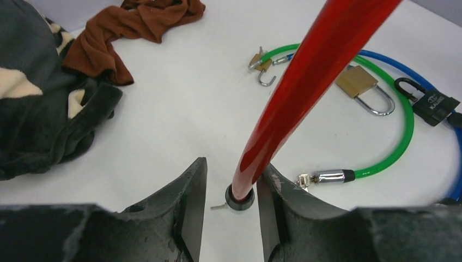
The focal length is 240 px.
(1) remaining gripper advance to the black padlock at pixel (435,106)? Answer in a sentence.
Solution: The axial distance from the jaws to the black padlock at pixel (435,106) is 0.206 metres.
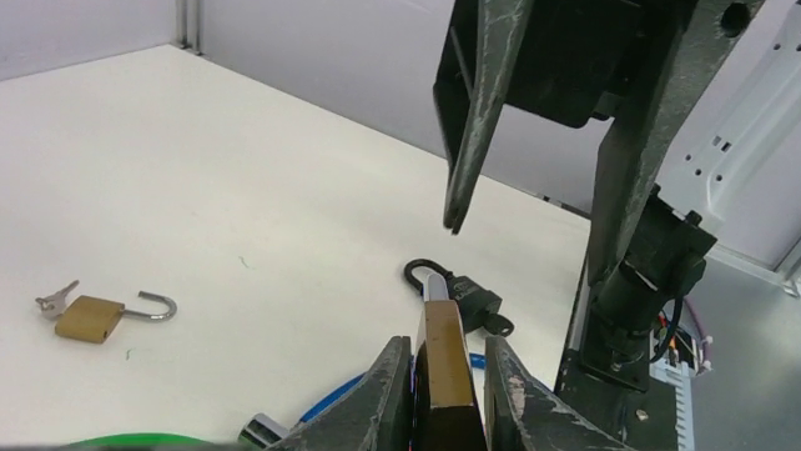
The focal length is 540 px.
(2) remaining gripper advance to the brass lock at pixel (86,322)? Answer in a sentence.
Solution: The axial distance from the jaws to the brass lock at pixel (86,322) is 0.140 metres.
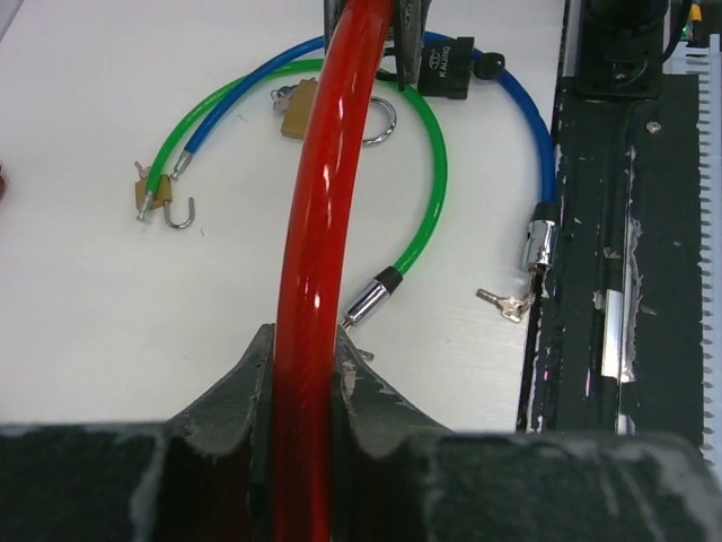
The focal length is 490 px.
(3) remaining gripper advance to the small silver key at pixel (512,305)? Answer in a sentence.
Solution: The axial distance from the jaws to the small silver key at pixel (512,305) is 0.150 metres.
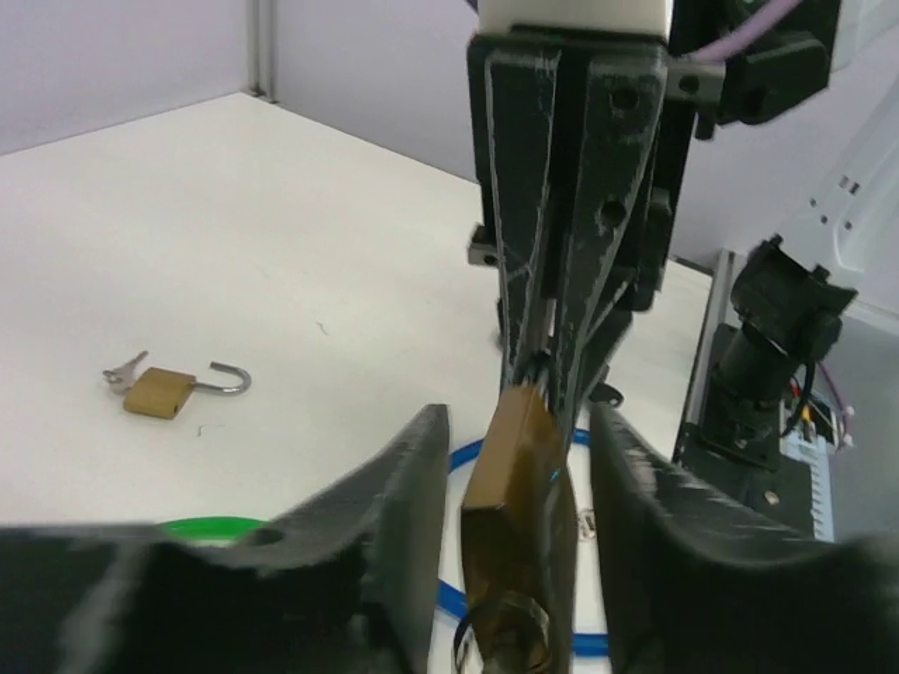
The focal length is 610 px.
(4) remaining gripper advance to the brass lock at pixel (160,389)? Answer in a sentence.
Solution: The axial distance from the jaws to the brass lock at pixel (160,389) is 0.152 metres.
